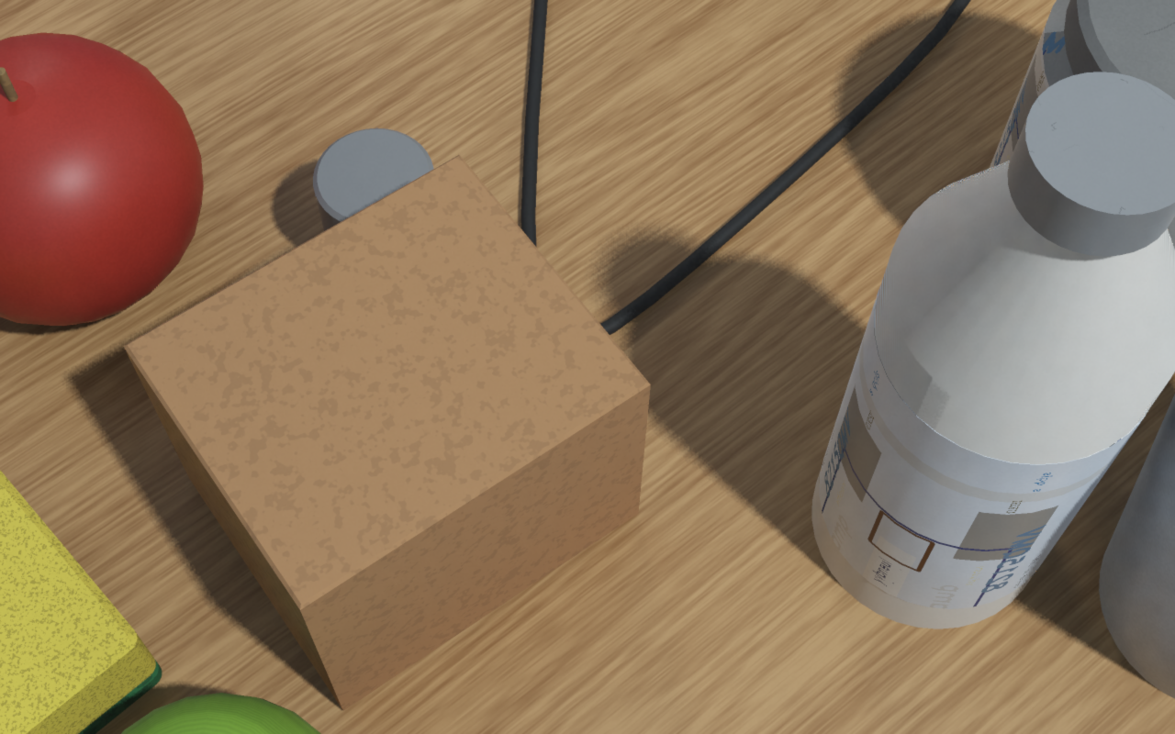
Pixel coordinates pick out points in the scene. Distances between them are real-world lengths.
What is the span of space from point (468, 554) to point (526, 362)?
4.6 centimetres

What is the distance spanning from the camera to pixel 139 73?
0.418 meters

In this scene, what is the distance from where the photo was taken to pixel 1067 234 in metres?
0.280

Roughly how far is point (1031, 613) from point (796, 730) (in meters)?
0.069

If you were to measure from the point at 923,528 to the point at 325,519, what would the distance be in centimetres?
13.1

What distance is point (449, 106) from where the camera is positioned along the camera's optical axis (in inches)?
19.13

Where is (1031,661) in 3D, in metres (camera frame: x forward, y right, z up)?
(0.407, 0.111, -0.073)

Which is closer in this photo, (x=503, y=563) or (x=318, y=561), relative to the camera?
(x=318, y=561)

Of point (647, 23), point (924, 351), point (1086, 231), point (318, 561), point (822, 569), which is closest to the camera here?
point (1086, 231)

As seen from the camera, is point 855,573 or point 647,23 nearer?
point 855,573

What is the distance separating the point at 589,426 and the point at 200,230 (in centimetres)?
16.3

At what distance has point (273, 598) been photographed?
15.58 inches

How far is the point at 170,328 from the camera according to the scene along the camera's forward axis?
14.34 inches

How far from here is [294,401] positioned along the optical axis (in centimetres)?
35.6

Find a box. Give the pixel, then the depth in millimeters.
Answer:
(400,424), 354 millimeters

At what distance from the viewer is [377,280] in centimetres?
37.1

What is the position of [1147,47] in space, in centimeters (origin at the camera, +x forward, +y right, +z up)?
(36.9, 12.7, 7.2)

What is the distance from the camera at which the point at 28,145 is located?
394 mm
